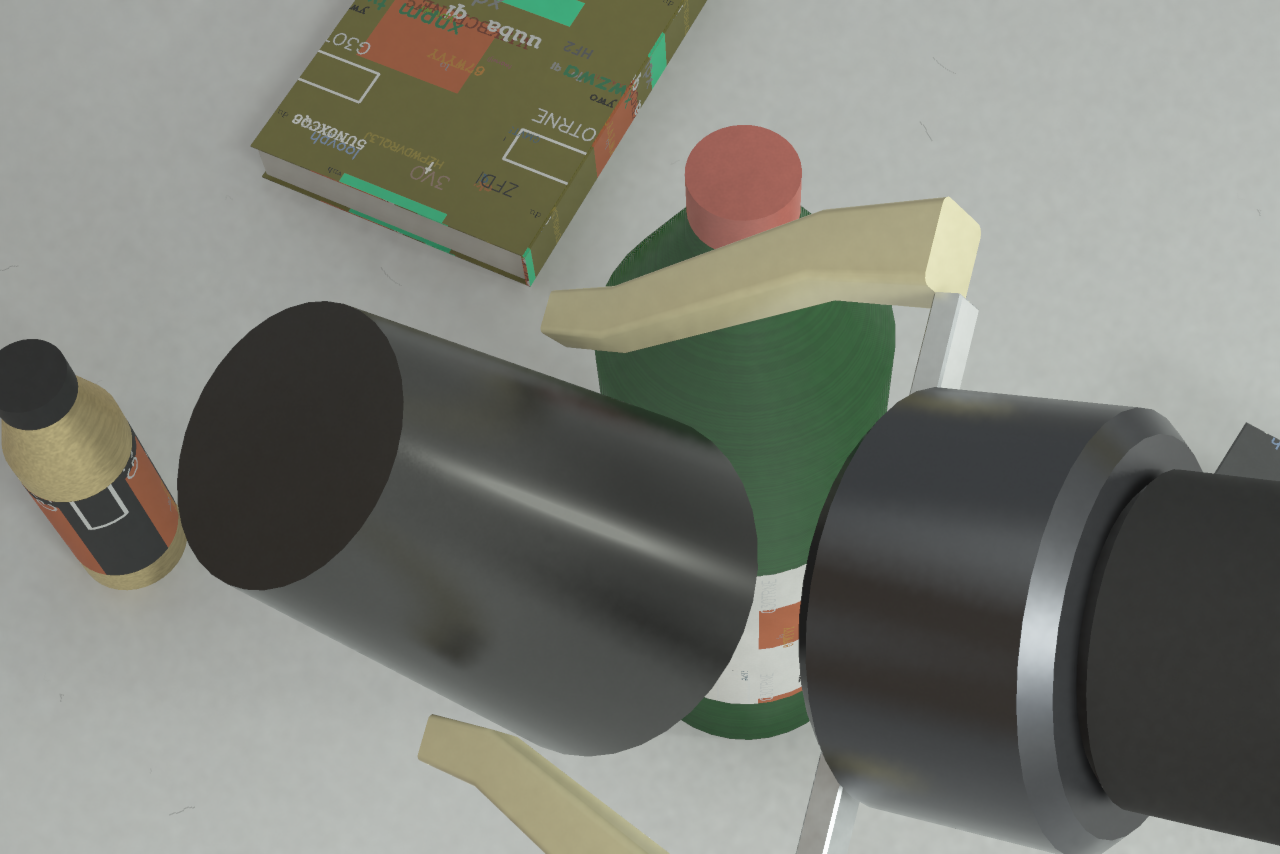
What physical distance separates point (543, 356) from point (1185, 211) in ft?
0.95

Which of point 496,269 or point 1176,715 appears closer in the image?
point 1176,715

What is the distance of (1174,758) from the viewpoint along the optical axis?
29.1 cm

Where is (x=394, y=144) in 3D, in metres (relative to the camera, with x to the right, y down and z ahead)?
(-0.109, -0.126, 0.862)

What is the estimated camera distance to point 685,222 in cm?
51.4

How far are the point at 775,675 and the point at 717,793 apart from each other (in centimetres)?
7.3

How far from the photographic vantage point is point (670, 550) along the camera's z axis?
1.339ft

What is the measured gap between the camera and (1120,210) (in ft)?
2.81

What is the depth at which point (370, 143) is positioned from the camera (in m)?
0.86

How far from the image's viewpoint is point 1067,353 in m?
0.82

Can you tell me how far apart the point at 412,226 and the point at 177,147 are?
0.12m

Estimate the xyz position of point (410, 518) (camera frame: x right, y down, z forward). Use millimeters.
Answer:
(-42, 17, 356)

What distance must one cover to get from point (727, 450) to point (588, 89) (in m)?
0.37

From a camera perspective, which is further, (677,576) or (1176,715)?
(677,576)

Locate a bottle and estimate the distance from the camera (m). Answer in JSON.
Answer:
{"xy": [86, 469], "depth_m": 0.707}

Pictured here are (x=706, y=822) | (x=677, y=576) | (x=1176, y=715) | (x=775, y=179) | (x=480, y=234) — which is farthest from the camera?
(x=480, y=234)

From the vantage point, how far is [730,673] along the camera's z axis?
68.7 cm

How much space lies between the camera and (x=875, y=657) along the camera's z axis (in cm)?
30.8
